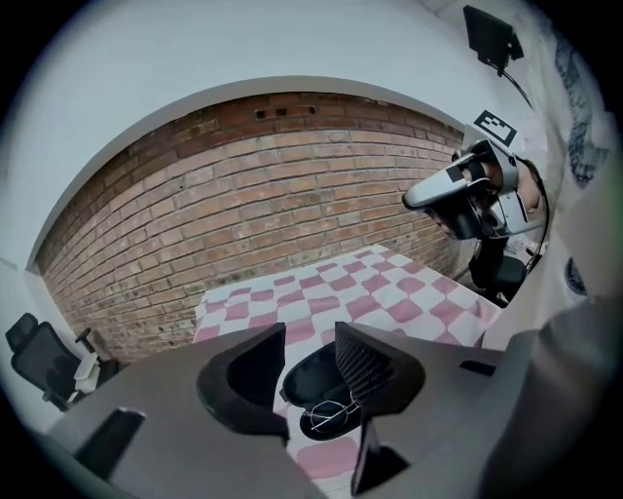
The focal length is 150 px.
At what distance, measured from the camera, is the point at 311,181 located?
1.763 ft

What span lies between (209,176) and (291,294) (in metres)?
0.503

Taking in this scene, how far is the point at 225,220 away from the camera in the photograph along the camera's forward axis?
1.613 feet

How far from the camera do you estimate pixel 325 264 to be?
61.7 cm

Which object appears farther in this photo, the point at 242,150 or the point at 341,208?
the point at 341,208

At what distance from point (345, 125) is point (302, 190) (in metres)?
0.338

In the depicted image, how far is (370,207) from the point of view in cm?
64.4

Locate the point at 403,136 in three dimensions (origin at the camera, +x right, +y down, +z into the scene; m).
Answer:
(0.466, -0.584, 0.569)

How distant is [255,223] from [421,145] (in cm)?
96.5

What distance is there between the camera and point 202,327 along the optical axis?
370 mm

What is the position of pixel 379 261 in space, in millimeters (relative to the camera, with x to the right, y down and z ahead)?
(263, 42, 550)

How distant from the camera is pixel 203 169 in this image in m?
0.410

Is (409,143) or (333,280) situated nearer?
(333,280)

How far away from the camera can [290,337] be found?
1.040 ft

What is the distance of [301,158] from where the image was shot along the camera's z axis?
0.497 metres

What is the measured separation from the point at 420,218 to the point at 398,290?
0.633 metres

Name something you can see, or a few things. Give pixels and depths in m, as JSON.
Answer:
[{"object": "case", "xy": [313, 382], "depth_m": 0.201}, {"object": "brick wall", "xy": [292, 185], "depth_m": 0.523}]

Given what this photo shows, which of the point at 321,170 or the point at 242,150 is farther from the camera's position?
the point at 321,170
